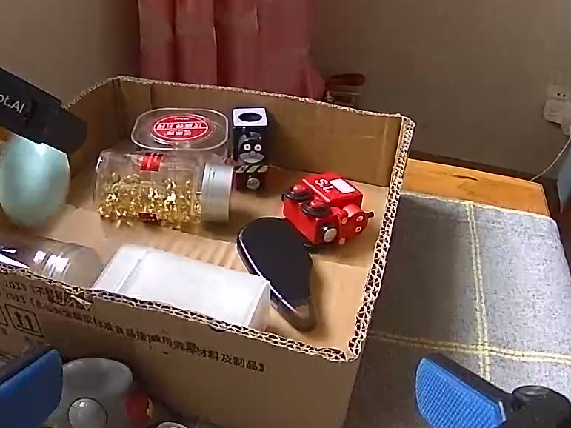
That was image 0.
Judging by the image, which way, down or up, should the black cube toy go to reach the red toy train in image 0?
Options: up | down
down
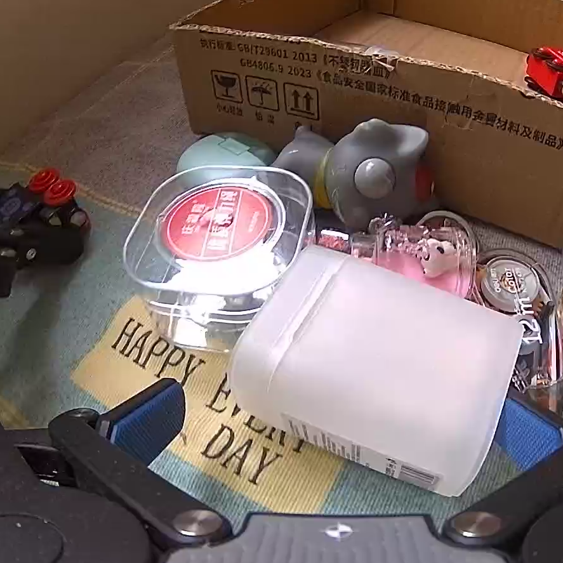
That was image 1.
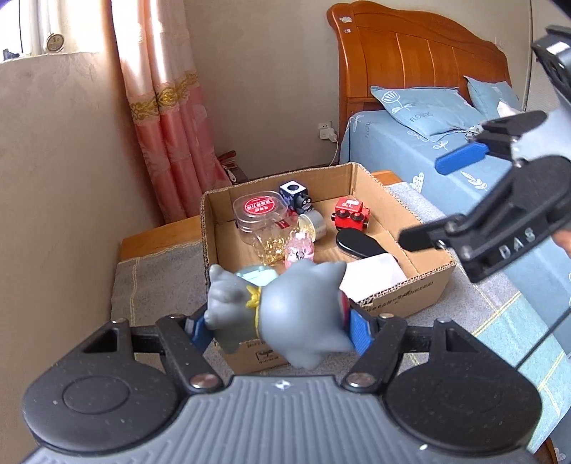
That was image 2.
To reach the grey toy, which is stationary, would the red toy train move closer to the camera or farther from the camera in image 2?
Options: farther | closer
closer
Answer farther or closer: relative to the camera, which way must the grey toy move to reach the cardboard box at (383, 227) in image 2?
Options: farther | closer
farther
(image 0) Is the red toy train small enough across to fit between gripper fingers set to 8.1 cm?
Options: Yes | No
Yes
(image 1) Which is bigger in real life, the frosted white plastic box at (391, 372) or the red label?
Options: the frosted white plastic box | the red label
the frosted white plastic box
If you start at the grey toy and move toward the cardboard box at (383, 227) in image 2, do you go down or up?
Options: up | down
up
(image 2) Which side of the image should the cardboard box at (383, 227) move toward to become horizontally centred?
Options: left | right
left
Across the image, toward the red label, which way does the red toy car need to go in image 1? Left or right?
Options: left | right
left
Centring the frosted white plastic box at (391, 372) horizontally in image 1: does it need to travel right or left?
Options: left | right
left
